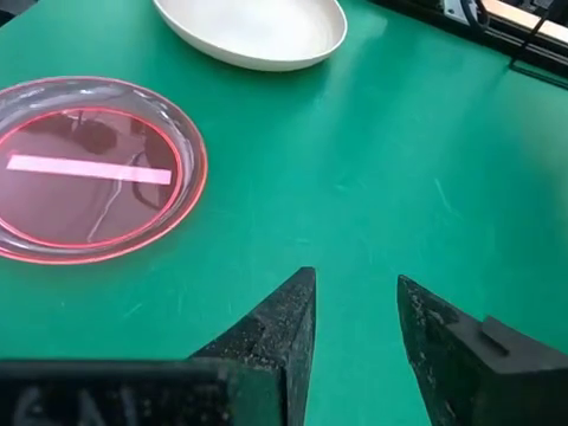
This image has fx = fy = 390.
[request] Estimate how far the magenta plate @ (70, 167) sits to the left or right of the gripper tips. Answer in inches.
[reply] left by 6.9in
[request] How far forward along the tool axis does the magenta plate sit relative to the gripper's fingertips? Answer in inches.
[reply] 6.2in
